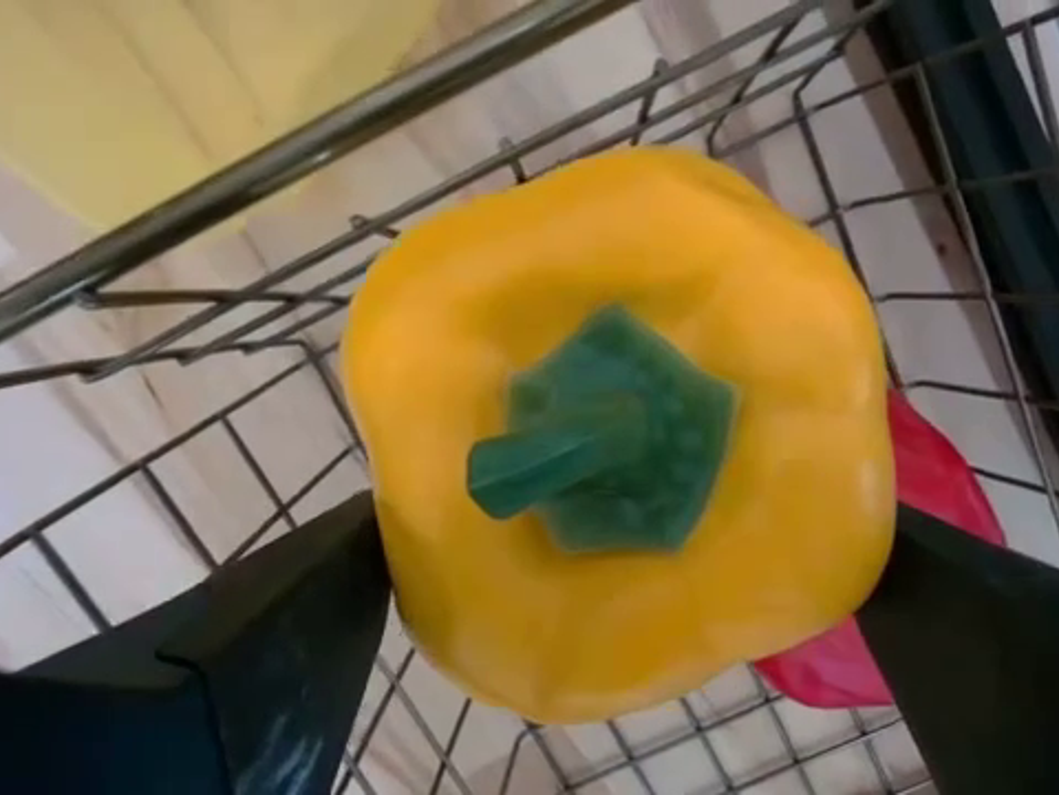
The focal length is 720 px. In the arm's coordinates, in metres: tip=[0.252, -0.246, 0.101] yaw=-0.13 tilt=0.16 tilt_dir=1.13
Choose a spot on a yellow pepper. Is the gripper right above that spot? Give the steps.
Yellow pepper: pixel (614, 343)
Spot straight below the gripper: (623, 525)
Gap right in the image ≈ -0.005 m
Gap up in the image ≈ 0.031 m
Image right, in the arm's axes = (cos(yaw), sin(yaw)) = (cos(-0.13), sin(-0.13)) = (0.992, -0.130)
Image up, in the arm's axes = (-sin(yaw), cos(yaw)) = (0.130, 0.992)
Move = gap right * image right + gap up * image up = -0.005 * (0.992, -0.130) + 0.031 * (0.130, 0.992) = (-0.001, 0.031) m
New position = tip + move = (0.252, -0.246) + (-0.001, 0.031) = (0.251, -0.215) m
Distance to move = sqrt((-0.001)^2 + 0.031^2) = 0.031 m
Lined up (within 0.02 m)? 0.031 >= 0.02, so no
